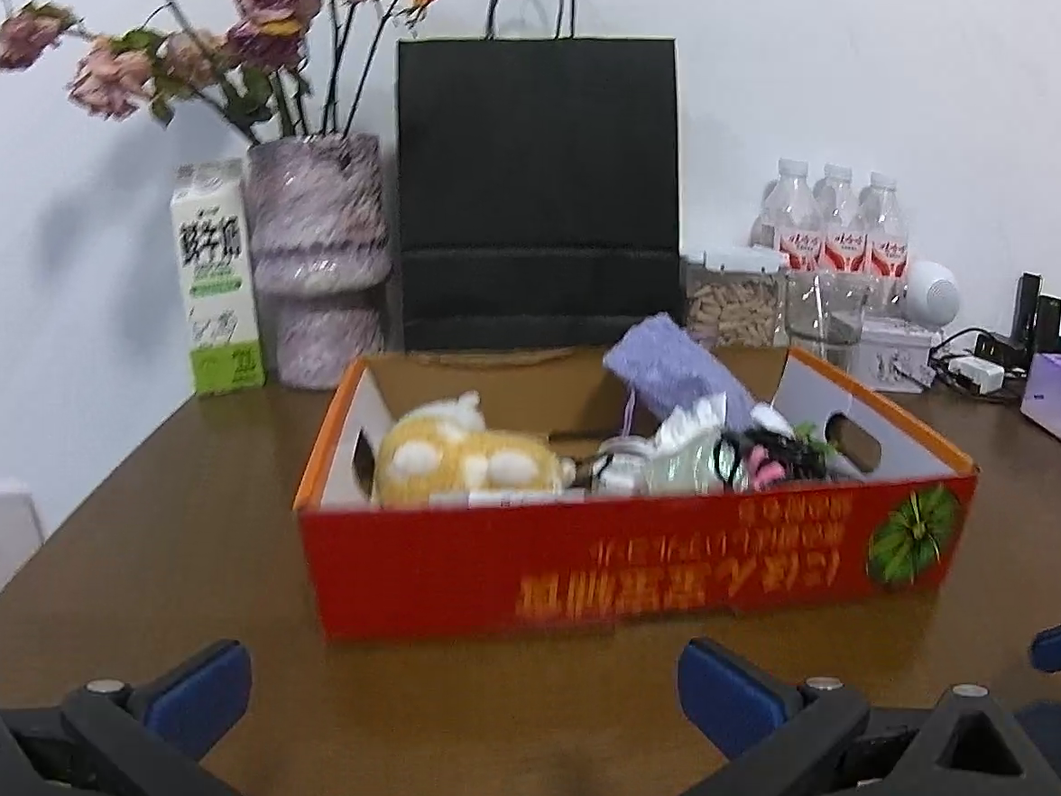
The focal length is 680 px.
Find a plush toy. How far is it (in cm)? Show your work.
Position in the image: (443, 447)
Opposite edges: (377, 456), (535, 439)
Apparent span = sqrt((535 - 377)^2 + (456 - 439)^2) = 159 px
Physical span ≈ 8.7 cm
Distance = focal length * physical span / apparent span = 680 * 8.7 / 159 = 37.2 cm
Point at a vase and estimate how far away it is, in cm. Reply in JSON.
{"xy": [313, 194], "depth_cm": 54.8}
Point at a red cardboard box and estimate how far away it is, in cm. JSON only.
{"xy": [438, 569], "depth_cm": 27.4}
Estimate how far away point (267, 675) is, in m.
0.279
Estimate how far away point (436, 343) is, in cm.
61.5
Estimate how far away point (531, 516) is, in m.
0.264
